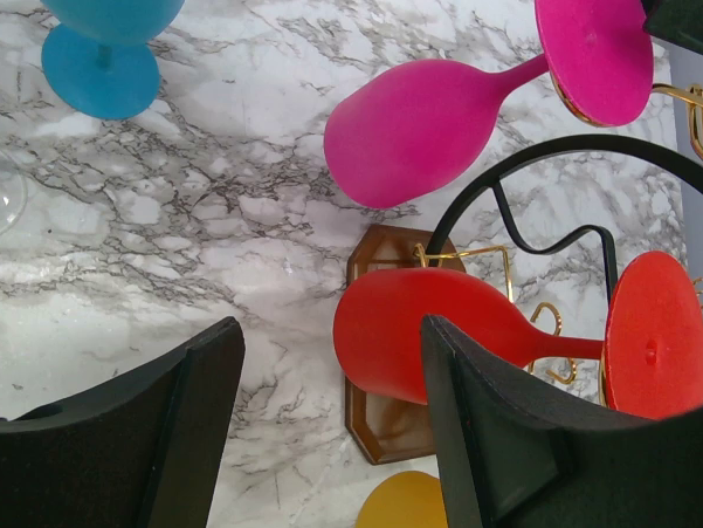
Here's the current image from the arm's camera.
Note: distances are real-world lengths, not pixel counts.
Any idea how far pixel (626, 166) is from pixel (590, 98)? Reply in plain English.
It comes to 59.6 cm.
Is pixel (590, 98) nearer the camera than pixel (328, 391) is? (yes/no)
yes
between pixel (345, 349) and pixel (392, 465) which is further from camera
Reply in plain English.
It would be pixel (392, 465).
How much more distant than pixel (321, 479) is pixel (626, 166)? Reply in plain English.
28.7 cm farther.
Please report the distance between the lens and pixel (466, 501). Reply in plain English.
About 9.4 cm.
How far would I have to move to get from pixel (466, 501) to pixel (392, 465) in a straight line? Reply in plain English.
The distance is about 35.5 cm.
I need the actual distance from pixel (345, 349) to pixel (328, 391), not the on-screen one. Reply in plain English.
Around 14.0 cm.
